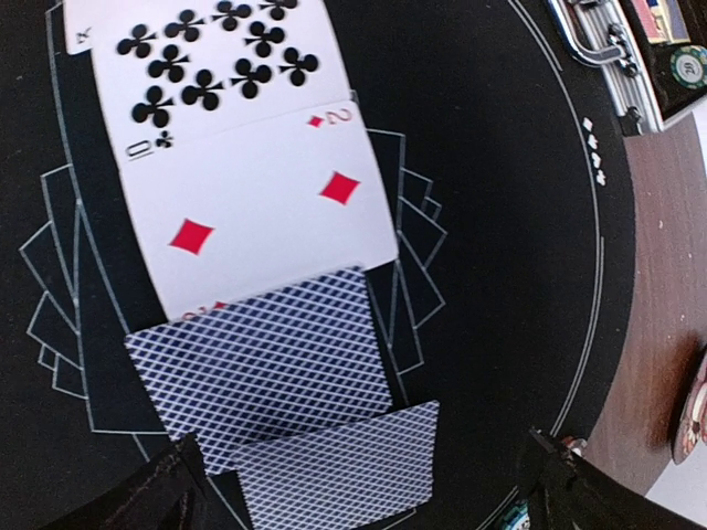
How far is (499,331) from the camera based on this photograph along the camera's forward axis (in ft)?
0.54

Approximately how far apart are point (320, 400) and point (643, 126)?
0.24 meters

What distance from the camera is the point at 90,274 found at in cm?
10.1

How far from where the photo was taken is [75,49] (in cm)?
9.0

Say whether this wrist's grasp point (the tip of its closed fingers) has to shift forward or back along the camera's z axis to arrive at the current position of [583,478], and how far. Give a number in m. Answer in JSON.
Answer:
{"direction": "back", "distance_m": 0.029}

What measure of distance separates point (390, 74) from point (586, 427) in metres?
0.24

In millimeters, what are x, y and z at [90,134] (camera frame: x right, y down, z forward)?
(-89, -42, 97)

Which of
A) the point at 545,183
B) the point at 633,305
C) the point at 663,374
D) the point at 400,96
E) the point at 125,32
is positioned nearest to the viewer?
the point at 125,32

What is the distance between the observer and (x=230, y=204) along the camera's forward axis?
0.12 metres

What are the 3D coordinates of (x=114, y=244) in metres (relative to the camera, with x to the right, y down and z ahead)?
(-0.079, -0.006, 0.104)

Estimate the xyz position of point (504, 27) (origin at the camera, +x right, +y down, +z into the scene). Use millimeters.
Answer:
(73, -119, 154)

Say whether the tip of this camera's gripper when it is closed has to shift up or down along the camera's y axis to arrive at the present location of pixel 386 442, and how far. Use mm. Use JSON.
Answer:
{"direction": "down", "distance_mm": 20}

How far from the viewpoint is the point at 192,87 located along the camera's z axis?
0.351 ft

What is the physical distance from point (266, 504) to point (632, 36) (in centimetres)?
31.0

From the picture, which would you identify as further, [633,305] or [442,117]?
[633,305]

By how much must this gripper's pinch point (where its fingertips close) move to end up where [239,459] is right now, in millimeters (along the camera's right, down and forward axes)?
(-46, 19, 29)

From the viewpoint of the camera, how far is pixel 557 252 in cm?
17.5

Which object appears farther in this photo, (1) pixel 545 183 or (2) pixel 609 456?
(2) pixel 609 456

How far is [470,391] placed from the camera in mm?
160

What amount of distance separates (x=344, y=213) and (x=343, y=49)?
0.06 m

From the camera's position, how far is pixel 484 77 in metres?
0.15

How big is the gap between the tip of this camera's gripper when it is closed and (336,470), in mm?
55

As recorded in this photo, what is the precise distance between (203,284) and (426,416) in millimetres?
104

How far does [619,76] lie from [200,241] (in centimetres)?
25.2

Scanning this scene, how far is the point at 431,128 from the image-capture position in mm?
142

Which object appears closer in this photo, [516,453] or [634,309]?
[516,453]

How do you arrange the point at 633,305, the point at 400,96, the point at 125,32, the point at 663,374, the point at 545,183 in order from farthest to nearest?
the point at 663,374
the point at 633,305
the point at 545,183
the point at 400,96
the point at 125,32
